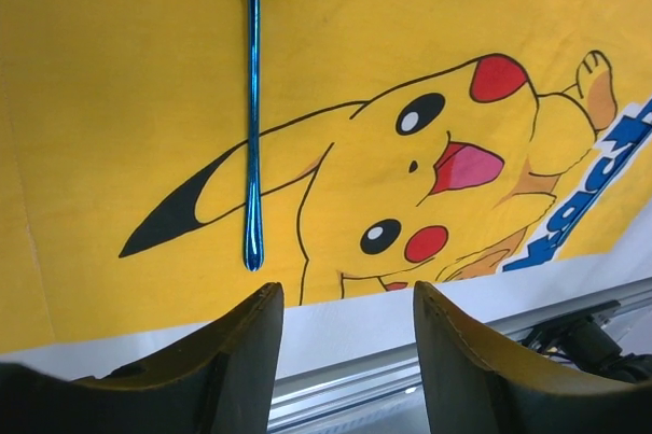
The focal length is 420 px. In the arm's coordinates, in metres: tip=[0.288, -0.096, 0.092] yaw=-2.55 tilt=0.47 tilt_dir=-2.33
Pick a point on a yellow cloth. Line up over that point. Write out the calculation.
Yellow cloth: pixel (121, 80)
Going straight down, the gripper lands at: (273, 174)
Error right in the image: about -0.049 m
Error up in the image: about 0.057 m
Image right, in the arm's axes = (cos(yaw), sin(yaw)) = (cos(-2.55), sin(-2.55)) = (-0.830, -0.558)
Image up, in the arm's axes = (-sin(yaw), cos(yaw)) = (0.558, -0.830)
Move = error right * image right + error up * image up = -0.049 * (-0.830, -0.558) + 0.057 * (0.558, -0.830) = (0.072, -0.020) m
New position = tip + move = (0.288, -0.096) + (0.072, -0.020) = (0.360, -0.116) m
Distance to move = sqrt(0.072^2 + (-0.020)^2) = 0.075 m
Lined up to begin with (within 0.02 m)? 0.075 >= 0.02, so no
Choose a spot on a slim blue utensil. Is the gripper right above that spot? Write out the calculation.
Slim blue utensil: pixel (253, 252)
Going straight down, the gripper lands at: (273, 174)
Error right in the image: about -0.017 m
Error up in the image: about -0.047 m
Image right, in the arm's axes = (cos(yaw), sin(yaw)) = (cos(-2.55), sin(-2.55)) = (-0.830, -0.558)
Image up, in the arm's axes = (-sin(yaw), cos(yaw)) = (0.558, -0.830)
Move = error right * image right + error up * image up = -0.017 * (-0.830, -0.558) + (-0.047) * (0.558, -0.830) = (-0.012, 0.048) m
New position = tip + move = (0.288, -0.096) + (-0.012, 0.048) = (0.276, -0.048) m
Distance to move = sqrt((-0.012)^2 + 0.048^2) = 0.049 m
Lined up (within 0.02 m)? 0.049 >= 0.02, so no
